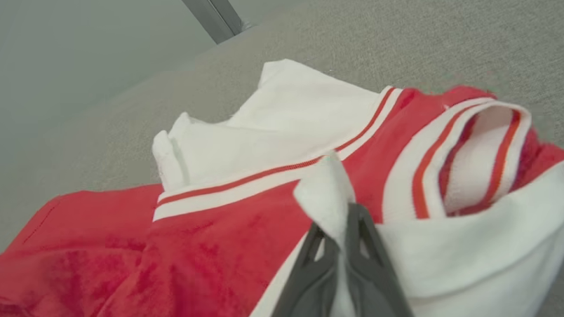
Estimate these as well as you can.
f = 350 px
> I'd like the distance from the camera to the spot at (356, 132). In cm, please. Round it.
Its depth is about 17 centimetres.
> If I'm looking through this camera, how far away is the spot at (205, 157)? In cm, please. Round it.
Roughly 19 centimetres from the viewpoint.
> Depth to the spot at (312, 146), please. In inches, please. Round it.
I'd estimate 7 inches.
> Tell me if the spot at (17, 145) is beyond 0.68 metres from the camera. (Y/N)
Y
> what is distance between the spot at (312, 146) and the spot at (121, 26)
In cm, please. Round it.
approx 64 centimetres
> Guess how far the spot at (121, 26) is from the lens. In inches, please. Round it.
Around 27 inches.
